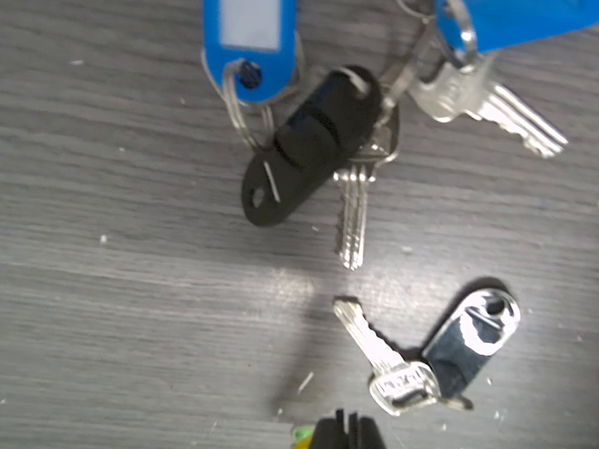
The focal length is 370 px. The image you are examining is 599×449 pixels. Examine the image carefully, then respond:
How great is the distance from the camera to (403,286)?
4.82 inches

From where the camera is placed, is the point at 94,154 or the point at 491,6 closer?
the point at 491,6

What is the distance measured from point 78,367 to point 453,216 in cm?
13.7

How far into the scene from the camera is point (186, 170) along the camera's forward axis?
0.369 feet

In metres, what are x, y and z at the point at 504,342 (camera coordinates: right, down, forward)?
(0.073, 0.039, 0.126)

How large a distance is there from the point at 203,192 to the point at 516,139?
0.09 metres

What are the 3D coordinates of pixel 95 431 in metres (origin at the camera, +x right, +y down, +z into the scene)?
(-0.076, 0.074, 0.149)

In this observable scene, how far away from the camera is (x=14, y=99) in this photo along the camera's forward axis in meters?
0.11

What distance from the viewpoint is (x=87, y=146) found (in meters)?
0.11

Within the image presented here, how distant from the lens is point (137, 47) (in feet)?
0.34

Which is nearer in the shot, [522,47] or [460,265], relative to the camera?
[522,47]

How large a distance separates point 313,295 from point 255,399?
0.05m

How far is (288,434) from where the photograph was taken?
0.481 feet

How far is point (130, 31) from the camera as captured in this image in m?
0.10

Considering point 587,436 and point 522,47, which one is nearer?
point 522,47

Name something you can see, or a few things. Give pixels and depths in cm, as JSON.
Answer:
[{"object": "grey wood-grain table", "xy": [24, 255], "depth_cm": 12.4}]

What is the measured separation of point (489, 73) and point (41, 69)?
118mm

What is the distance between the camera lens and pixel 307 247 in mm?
119
